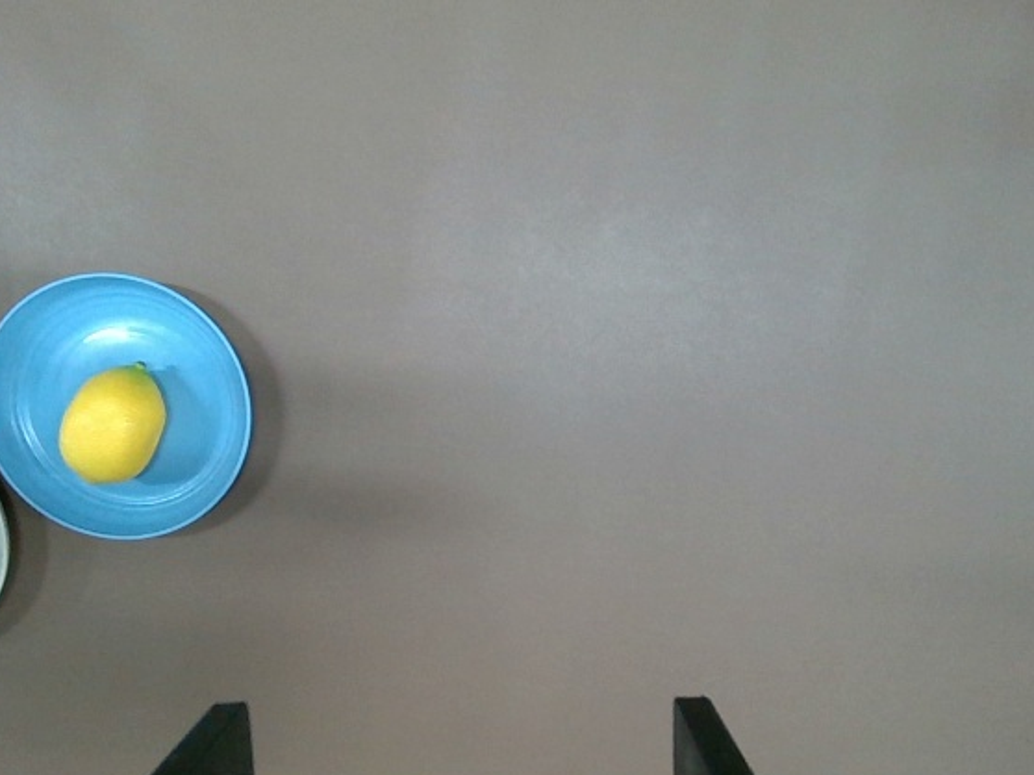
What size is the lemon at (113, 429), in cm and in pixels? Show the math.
Physical size ≈ 7.3 cm
Edge pixels: (89, 380), (136, 475)
Size in the image = √((136 - 89)² + (475 - 380)²) = 106 px
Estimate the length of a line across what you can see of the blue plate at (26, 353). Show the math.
Physical size ≈ 19.8 cm
Edge pixels: (57, 521), (172, 290)
Size in the image = √((172 - 57)² + (521 - 290)²) = 258 px
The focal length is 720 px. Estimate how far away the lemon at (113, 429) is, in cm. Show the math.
Distance = focal length · physical size / size in the image = 720 · 7.3 / 106 = 49.6 cm
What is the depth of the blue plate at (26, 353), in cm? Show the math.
Distance = focal length · physical size / size in the image = 720 · 19.8 / 258 = 55.3 cm
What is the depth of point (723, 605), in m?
0.598
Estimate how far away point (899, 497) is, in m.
0.588
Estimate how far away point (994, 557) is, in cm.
59.9
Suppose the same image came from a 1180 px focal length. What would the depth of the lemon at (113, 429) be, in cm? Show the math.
Distance = focal length · physical size / size in the image = 1180 · 7.3 / 106 = 81.3 cm
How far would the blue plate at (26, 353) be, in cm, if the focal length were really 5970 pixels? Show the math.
Distance = focal length · physical size / size in the image = 5970 · 19.8 / 258 = 458.2 cm
